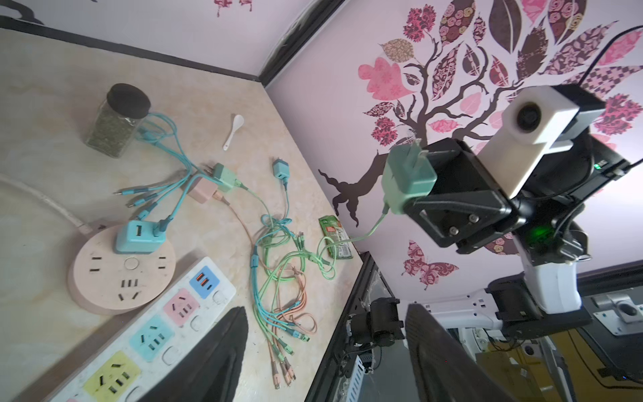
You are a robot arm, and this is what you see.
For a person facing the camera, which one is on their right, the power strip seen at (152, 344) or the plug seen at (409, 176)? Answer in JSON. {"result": "the power strip"}
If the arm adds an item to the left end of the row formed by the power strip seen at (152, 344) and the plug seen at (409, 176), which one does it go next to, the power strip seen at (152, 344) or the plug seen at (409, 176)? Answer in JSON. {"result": "the power strip"}
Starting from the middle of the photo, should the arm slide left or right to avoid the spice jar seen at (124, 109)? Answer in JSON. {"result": "right"}
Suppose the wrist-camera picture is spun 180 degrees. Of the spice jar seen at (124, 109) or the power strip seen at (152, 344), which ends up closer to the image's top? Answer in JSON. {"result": "the power strip"}
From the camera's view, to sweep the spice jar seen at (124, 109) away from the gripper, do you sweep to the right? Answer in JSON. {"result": "no"}
